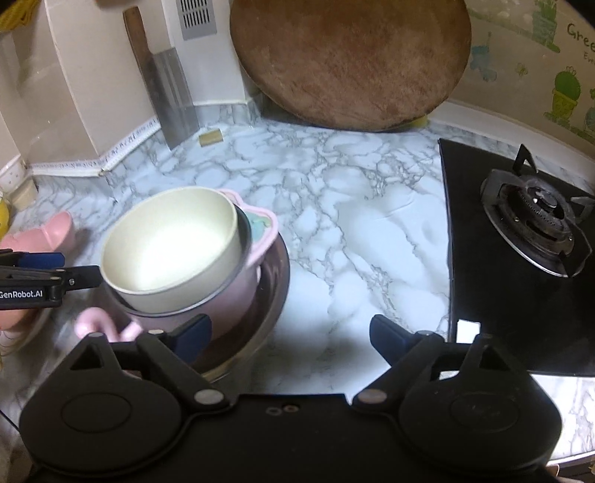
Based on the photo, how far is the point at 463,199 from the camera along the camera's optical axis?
12.66 inches

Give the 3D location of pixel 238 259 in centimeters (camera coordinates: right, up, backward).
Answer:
(-3.4, -0.4, -17.4)

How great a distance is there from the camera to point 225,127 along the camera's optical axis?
51.4 centimetres

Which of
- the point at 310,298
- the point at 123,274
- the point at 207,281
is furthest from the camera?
the point at 310,298

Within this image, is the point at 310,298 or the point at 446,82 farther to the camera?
the point at 446,82

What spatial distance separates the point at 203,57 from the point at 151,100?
12.9 centimetres

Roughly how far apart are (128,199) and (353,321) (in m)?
0.388

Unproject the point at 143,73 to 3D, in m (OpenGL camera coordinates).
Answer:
(-0.260, 0.315, -0.360)

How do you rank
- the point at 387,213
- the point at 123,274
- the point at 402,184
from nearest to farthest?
the point at 123,274 < the point at 387,213 < the point at 402,184

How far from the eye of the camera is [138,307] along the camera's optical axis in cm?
15.4

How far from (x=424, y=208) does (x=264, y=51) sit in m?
0.351

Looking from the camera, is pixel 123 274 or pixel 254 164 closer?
pixel 123 274

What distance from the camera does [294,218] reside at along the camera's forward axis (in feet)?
1.072

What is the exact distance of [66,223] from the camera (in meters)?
0.280

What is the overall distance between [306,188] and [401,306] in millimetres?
200

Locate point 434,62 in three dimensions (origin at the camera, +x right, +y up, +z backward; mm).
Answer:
(221, 295, -311)

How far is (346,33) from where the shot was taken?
0.317 meters

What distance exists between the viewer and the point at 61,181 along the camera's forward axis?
0.428 metres

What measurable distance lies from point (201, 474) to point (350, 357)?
0.198 metres

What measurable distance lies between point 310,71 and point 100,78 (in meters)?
0.346

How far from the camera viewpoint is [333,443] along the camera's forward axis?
4.4cm

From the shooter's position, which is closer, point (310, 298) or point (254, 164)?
point (310, 298)

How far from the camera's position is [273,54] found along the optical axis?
371mm
